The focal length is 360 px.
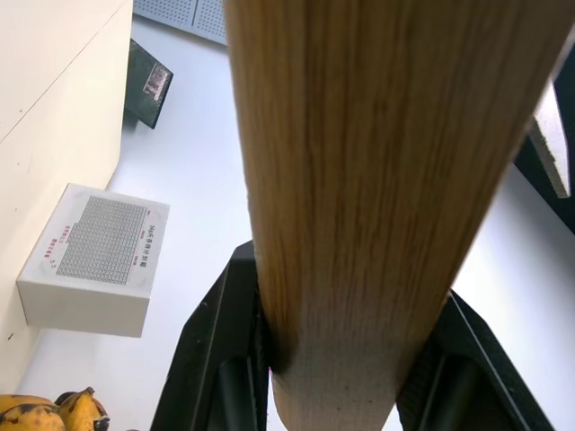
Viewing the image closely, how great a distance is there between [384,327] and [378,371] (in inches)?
0.54

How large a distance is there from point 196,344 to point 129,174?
2.767ft

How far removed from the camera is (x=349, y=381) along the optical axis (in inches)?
2.70

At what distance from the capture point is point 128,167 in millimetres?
832

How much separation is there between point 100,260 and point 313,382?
18.40 inches

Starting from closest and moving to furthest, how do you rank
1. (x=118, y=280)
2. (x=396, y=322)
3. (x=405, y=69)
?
(x=405, y=69)
(x=396, y=322)
(x=118, y=280)

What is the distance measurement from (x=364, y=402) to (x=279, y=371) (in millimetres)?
20

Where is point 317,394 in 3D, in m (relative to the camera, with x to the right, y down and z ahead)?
(0.007, 0.038, 0.074)

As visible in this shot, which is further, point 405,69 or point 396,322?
point 396,322

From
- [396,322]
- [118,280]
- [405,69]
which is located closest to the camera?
[405,69]

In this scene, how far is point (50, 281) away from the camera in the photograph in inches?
16.75

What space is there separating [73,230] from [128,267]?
9.3cm

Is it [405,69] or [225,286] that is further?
[225,286]

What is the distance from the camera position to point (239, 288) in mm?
66

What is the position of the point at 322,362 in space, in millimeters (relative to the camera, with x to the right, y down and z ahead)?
(7, 27, 65)

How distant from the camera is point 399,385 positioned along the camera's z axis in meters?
0.070

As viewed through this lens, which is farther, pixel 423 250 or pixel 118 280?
pixel 118 280

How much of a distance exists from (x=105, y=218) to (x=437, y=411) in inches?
20.98

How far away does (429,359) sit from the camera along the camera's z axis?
6.1 cm

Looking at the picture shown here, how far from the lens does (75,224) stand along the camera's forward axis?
0.486 m

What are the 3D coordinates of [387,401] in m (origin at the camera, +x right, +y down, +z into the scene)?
(0.022, 0.040, 0.075)

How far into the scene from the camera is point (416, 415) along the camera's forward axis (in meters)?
0.067

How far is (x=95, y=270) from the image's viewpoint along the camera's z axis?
1.494 feet
